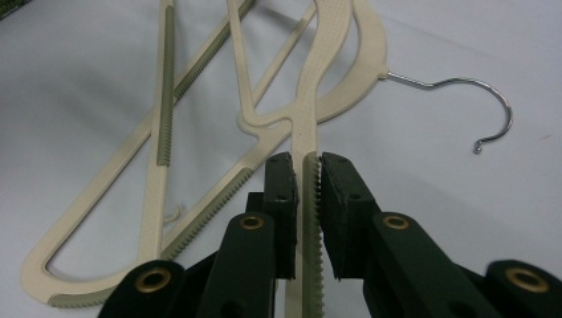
Which is at less depth: pixel (39, 125) or pixel (461, 251)? pixel (461, 251)
Depth to pixel (460, 212), please. 5.9 inches
Guess how far pixel (60, 142) is from the lens. 7.5 inches
Range to pixel (203, 236)? 6.1 inches
How far apart, point to point, are pixel (461, 251) and pixel (485, 121)? 3.2 inches
